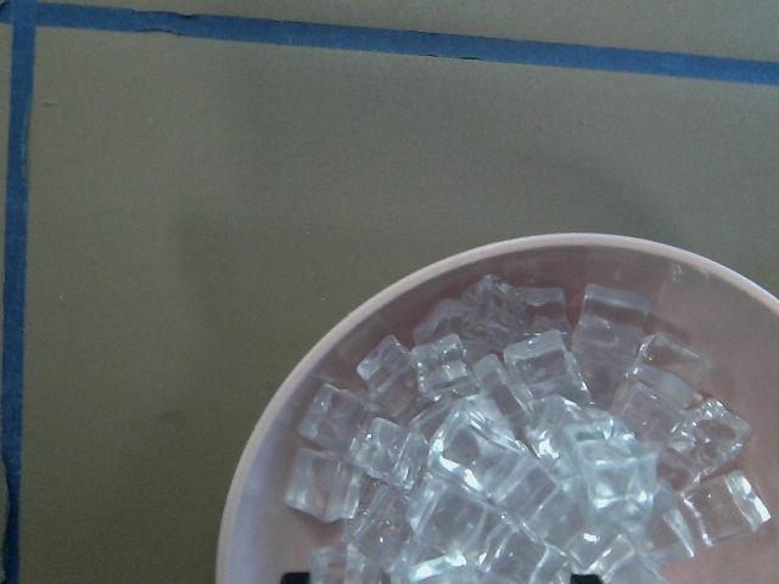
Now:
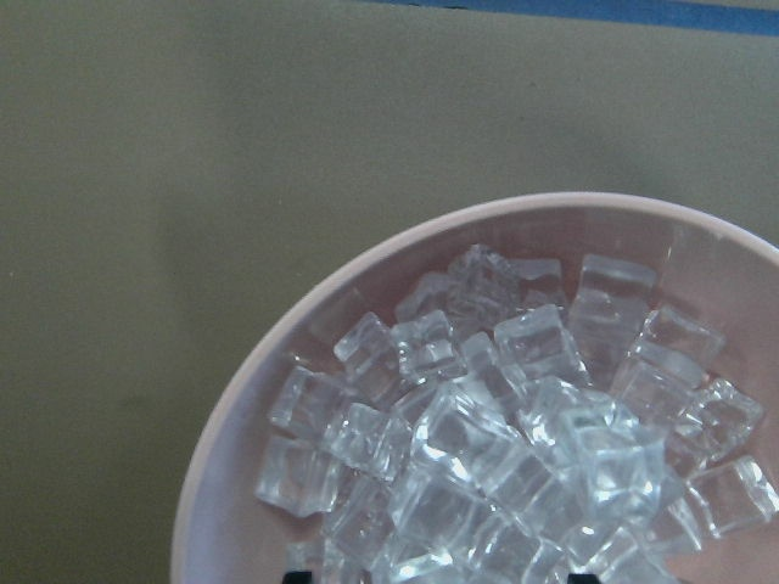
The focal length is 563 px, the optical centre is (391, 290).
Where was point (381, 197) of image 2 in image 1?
[399, 228]
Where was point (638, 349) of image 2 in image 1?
[635, 371]
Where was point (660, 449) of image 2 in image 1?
[652, 460]
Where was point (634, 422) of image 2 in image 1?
[630, 437]
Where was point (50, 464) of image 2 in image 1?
[88, 473]
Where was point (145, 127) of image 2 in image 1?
[185, 163]
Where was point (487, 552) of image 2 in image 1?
[496, 557]
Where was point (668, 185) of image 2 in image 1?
[664, 219]
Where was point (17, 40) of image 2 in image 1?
[71, 84]
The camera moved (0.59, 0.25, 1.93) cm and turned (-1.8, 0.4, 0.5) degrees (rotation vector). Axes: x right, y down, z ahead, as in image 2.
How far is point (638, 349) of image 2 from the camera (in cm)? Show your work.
In image 1: (635, 371)
Lens distortion: small
Corrected for the turn = (635, 371) rotated by (1.8, -0.4, -0.5) degrees = (630, 351)
Disparity in x = 630 − 638 = -8 px, too small to triangulate
Depth ≈ 18.7 cm
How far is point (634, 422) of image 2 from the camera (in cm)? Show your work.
In image 1: (630, 437)
Lens distortion: small
Corrected for the turn = (630, 437) rotated by (1.8, -0.4, -0.5) degrees = (625, 416)
Disparity in x = 625 − 634 = -9 px, too small to triangulate
Depth ≈ 15.5 cm
